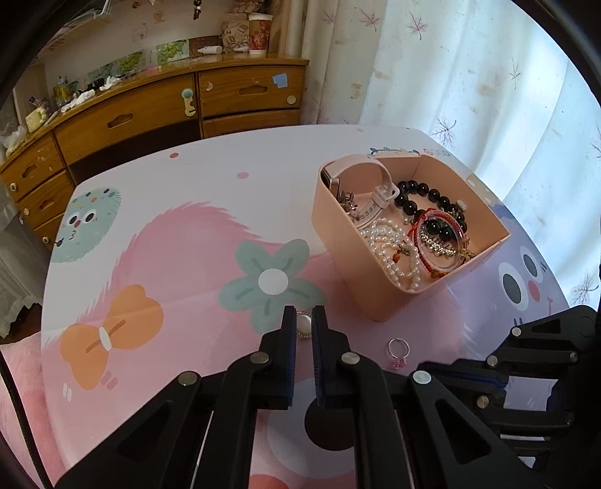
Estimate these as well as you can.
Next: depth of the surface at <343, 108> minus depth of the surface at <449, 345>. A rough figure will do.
371 millimeters.
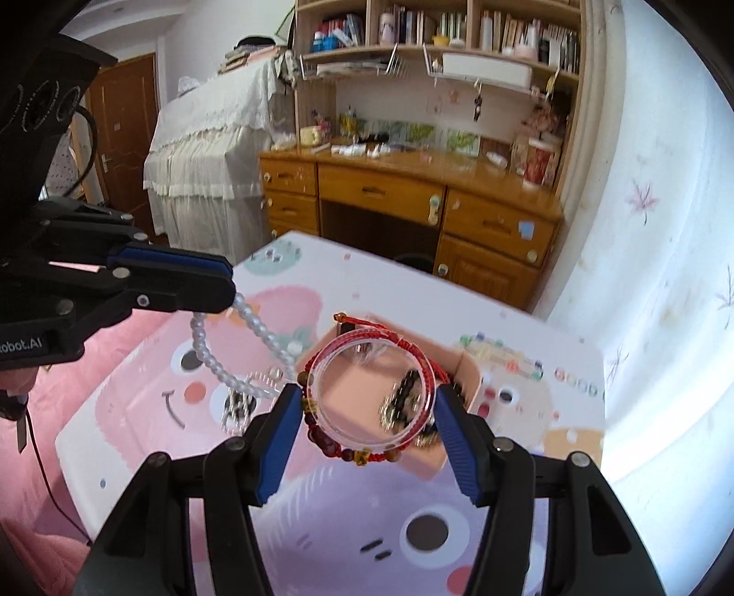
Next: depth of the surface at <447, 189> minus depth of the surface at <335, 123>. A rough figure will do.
-497 millimeters.
